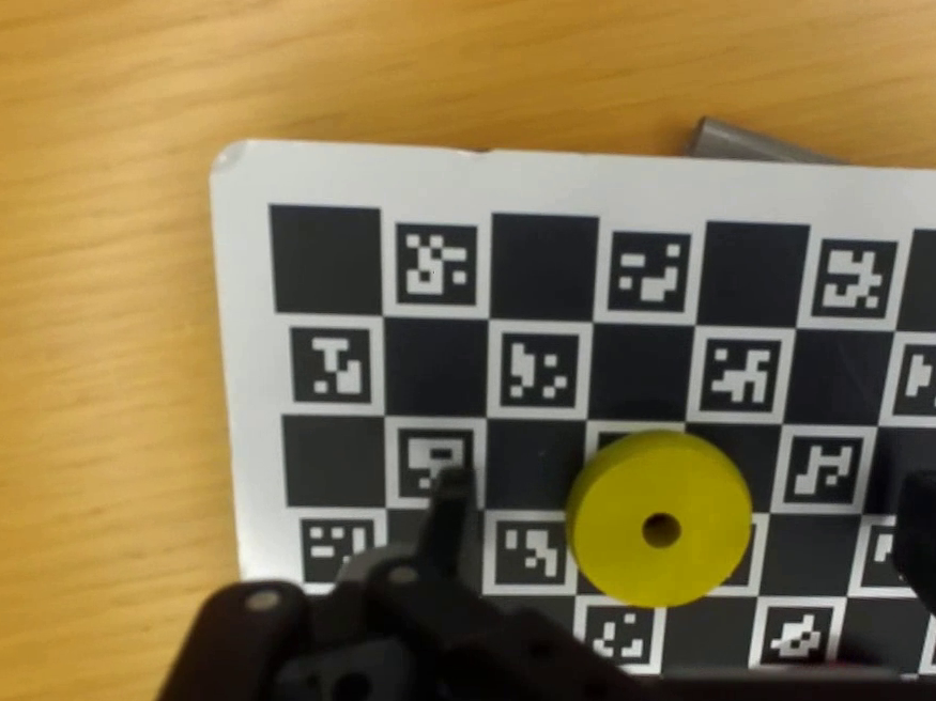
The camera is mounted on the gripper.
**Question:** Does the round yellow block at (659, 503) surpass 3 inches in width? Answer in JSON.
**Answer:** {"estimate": false}

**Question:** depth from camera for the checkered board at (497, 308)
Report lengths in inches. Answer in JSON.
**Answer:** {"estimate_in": 5.9}

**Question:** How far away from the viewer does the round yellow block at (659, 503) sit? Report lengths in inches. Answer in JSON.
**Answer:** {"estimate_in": 6.0}

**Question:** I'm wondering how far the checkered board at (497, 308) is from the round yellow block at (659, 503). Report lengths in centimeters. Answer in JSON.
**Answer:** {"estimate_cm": 4.9}

